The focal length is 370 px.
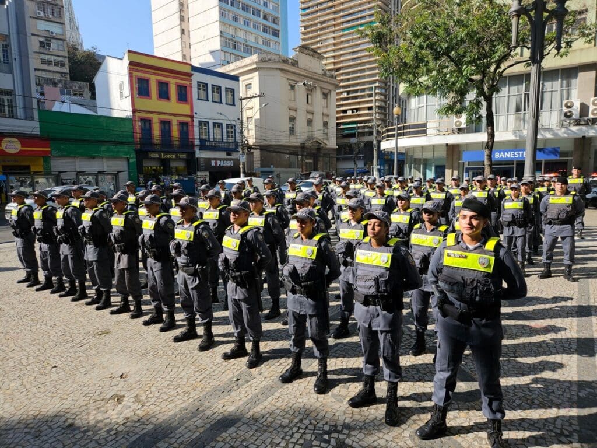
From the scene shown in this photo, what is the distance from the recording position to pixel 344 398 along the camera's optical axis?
3.94 meters

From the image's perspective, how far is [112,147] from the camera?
3122cm

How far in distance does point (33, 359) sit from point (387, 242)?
4.85m

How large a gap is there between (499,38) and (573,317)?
11.0 metres

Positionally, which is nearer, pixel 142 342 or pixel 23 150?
pixel 142 342

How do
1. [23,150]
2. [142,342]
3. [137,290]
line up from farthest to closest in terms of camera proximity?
[23,150]
[137,290]
[142,342]

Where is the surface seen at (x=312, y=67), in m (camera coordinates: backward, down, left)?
(-53.75, -22.45, -2.05)

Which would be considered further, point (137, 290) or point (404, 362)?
point (137, 290)

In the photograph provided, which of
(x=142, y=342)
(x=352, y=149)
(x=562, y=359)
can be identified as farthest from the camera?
(x=352, y=149)

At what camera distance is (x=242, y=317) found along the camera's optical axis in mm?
4812

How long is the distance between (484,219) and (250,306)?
2.87 m

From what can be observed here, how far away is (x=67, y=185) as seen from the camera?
27.2m

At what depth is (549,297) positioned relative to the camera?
6594 mm

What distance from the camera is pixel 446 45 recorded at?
12.9 meters

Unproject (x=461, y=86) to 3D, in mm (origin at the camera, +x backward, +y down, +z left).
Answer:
(-13383, -4922, -5817)

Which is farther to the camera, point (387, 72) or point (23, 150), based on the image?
point (23, 150)

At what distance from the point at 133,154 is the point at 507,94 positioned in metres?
29.1

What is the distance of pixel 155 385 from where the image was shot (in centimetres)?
429

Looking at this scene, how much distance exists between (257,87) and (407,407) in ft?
161

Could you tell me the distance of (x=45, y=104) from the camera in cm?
4056

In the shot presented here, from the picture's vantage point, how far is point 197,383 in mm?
4309

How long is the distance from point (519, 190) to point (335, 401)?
671cm

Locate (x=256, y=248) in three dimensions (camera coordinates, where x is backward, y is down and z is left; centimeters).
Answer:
(-480, 31, 54)
